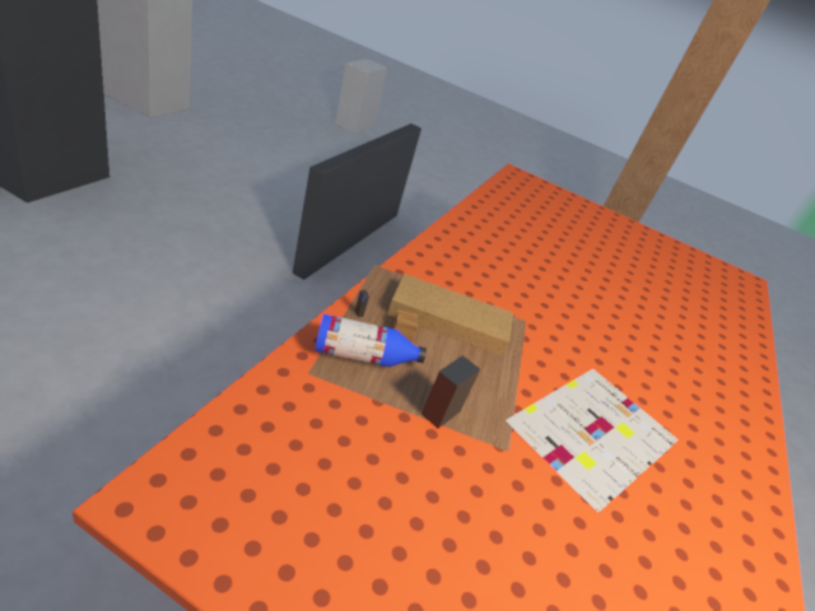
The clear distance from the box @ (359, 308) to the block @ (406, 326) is 2.4 inches.
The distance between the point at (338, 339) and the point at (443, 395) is 8.3 inches.
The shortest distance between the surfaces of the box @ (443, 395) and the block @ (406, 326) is 5.7 inches.
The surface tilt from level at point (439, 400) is 90 degrees.
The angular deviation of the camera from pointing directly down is 54 degrees.
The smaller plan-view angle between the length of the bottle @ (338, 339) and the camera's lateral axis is 2 degrees.
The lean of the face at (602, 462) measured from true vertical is 90 degrees.
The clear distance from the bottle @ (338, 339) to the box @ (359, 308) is 2.9 inches.
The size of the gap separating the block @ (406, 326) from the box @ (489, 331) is 0.6 inches.
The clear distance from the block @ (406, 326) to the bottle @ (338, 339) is 1.4 inches.
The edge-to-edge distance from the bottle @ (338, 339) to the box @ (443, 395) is 2.6 inches.
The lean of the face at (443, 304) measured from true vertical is 90 degrees.
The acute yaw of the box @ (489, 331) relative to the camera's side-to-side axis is 14 degrees.
